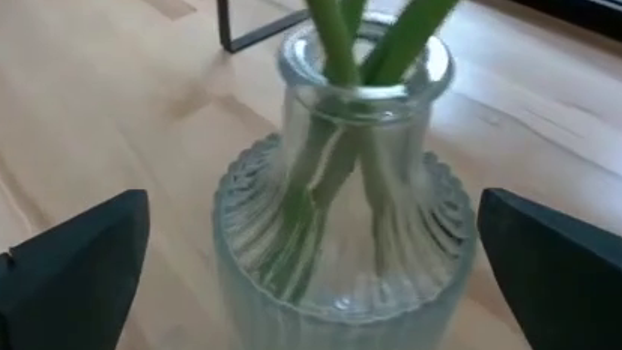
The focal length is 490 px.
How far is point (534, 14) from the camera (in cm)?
35.1
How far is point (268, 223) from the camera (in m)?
0.097
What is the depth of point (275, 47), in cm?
31.8
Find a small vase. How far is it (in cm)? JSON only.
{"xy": [346, 233], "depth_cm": 9.0}
